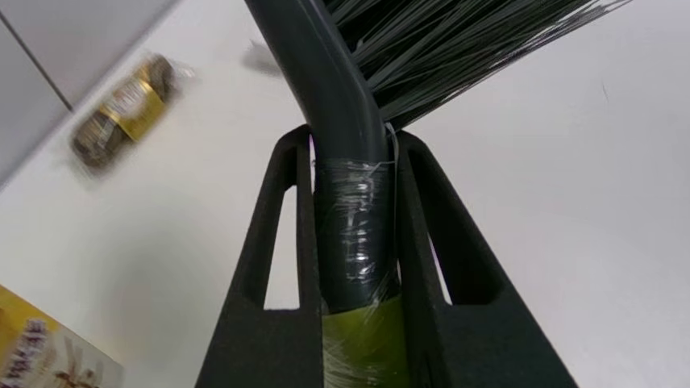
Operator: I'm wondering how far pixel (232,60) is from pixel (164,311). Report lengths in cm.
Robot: Around 23.9 cm
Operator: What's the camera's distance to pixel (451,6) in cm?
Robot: Around 11.9 cm
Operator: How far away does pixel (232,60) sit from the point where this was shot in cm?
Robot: Around 47.2 cm
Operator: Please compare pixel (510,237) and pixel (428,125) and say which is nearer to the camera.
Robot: Pixel (510,237)
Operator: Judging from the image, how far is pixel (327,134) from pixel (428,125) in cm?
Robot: Around 30.4 cm
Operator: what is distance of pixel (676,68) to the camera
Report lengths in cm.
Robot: Around 41.0 cm
